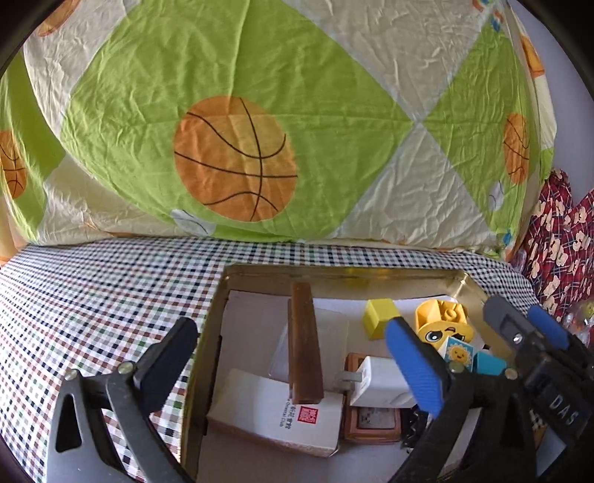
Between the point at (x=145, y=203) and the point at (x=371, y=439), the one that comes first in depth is the point at (x=371, y=439).
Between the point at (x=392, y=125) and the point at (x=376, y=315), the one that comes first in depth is the point at (x=376, y=315).
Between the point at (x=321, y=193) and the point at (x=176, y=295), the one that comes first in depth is the point at (x=176, y=295).
